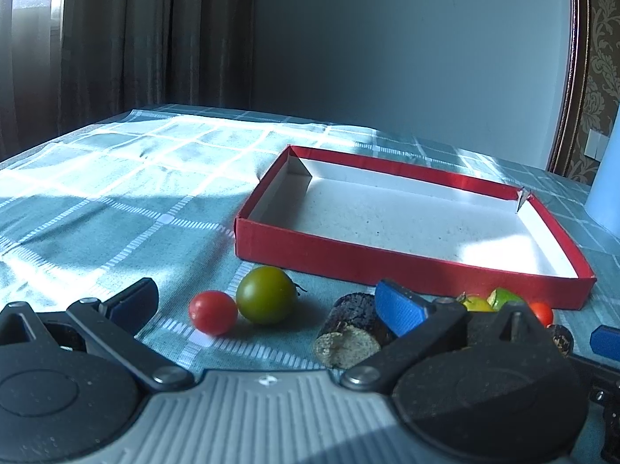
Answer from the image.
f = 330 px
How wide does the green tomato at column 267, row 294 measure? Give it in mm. Approx. 34 mm
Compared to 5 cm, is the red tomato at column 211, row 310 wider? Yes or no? No
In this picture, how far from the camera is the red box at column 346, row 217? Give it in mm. Approx. 305 mm
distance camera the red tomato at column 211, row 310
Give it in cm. Approx. 16.5 cm
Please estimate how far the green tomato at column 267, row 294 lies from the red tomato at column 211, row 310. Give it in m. Approx. 0.032 m
